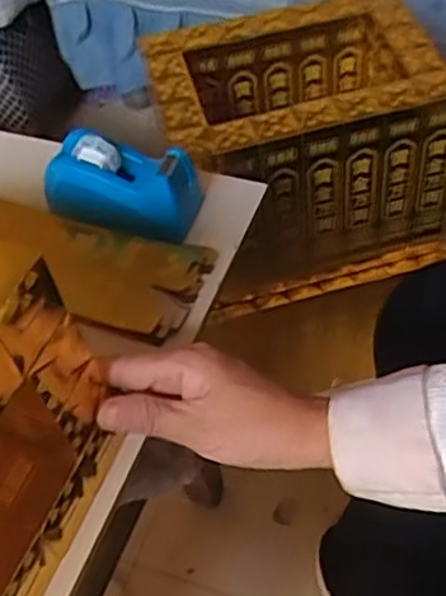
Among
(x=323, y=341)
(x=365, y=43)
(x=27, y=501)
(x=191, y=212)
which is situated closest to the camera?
(x=27, y=501)

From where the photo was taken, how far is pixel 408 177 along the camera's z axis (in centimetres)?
79.4

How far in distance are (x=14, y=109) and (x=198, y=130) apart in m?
0.758

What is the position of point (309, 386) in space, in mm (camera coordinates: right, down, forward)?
(129, 132, 1047)

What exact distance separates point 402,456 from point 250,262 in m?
0.489

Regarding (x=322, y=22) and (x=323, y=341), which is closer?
(x=322, y=22)

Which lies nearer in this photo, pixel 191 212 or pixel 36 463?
pixel 36 463

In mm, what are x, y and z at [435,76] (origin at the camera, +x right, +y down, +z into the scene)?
(220, -227, 747)

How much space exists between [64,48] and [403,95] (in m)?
0.819

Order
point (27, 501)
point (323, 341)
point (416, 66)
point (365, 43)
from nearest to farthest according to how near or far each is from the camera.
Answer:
1. point (27, 501)
2. point (416, 66)
3. point (365, 43)
4. point (323, 341)

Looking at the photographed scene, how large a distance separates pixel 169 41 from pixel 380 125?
0.836 ft

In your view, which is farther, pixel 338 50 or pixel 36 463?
pixel 338 50

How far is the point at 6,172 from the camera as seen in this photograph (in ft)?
2.277

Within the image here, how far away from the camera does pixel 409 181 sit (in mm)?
798

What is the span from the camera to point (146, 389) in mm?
432

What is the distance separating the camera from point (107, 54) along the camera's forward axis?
1.336 m

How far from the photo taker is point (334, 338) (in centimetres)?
97.5

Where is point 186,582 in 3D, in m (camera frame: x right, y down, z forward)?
(-0.047, 0.369, 0.915)

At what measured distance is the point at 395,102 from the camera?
0.737 metres

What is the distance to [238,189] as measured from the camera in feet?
1.963

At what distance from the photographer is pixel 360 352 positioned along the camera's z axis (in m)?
1.011

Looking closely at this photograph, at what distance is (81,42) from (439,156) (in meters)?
0.785

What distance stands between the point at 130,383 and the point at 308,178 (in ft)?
1.335
